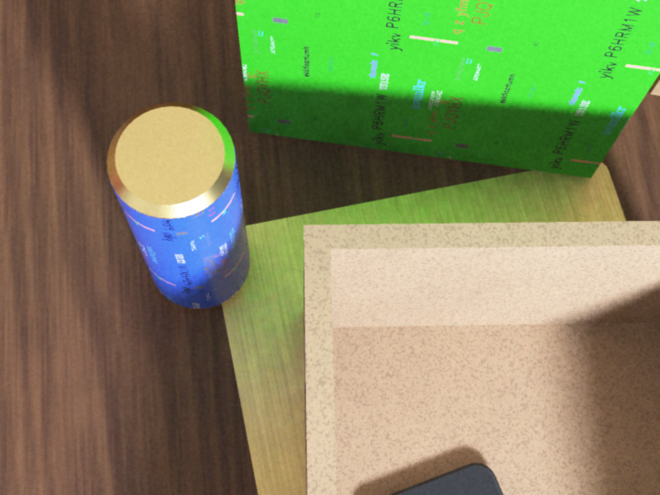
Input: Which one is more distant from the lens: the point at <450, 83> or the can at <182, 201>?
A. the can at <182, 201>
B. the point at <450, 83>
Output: B
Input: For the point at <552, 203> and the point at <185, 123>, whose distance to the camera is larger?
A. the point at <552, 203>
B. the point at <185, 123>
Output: A
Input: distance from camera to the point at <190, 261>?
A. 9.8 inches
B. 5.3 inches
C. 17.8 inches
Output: C
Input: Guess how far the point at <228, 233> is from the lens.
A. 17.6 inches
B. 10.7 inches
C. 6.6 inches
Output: A
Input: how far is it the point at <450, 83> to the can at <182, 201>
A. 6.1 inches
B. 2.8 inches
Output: A
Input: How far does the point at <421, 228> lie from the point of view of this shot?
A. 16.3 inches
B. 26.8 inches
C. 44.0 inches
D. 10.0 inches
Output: A
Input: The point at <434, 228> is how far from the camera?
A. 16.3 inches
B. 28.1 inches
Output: A
